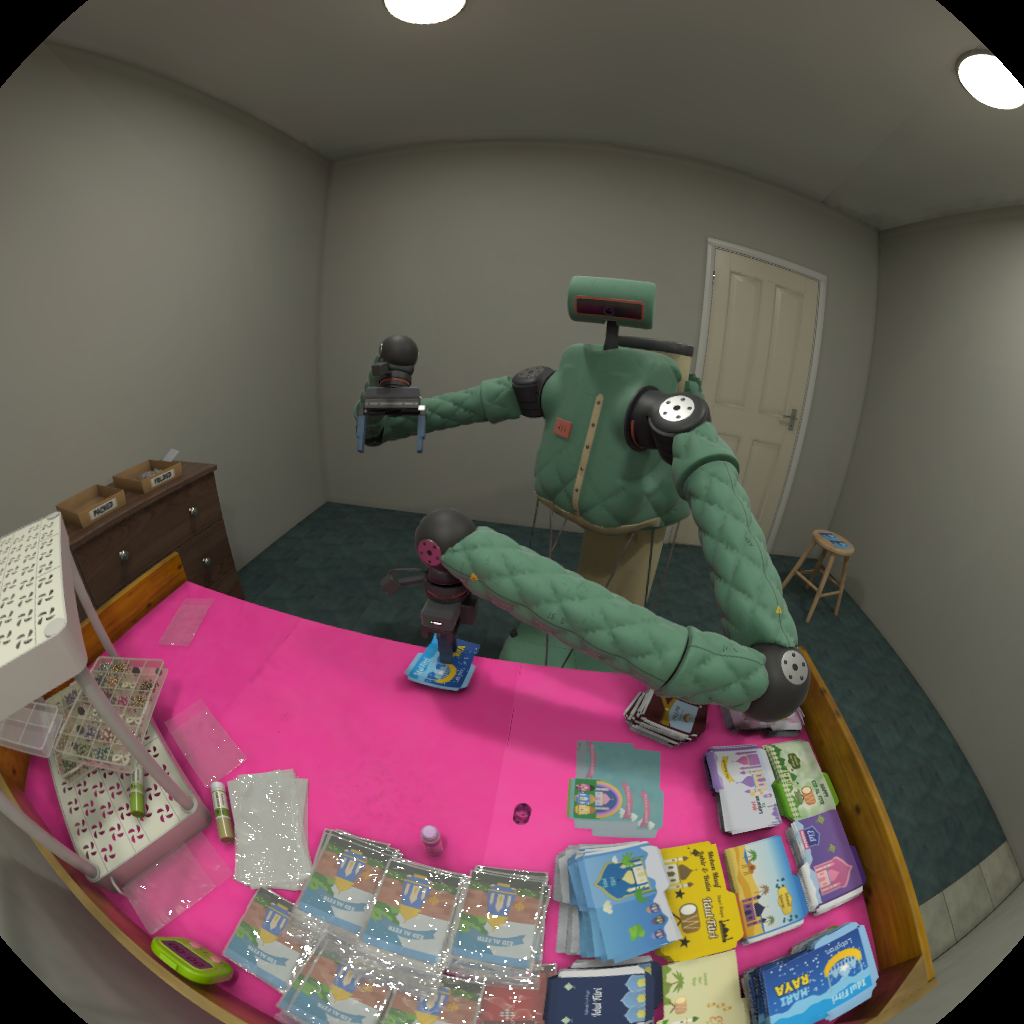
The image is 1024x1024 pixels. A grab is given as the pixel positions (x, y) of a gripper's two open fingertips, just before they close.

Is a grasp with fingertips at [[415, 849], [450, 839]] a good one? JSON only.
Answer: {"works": true}

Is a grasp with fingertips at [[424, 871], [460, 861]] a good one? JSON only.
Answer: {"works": false, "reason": "misses"}

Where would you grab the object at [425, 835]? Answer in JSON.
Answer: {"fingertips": [[414, 845], [450, 839]]}

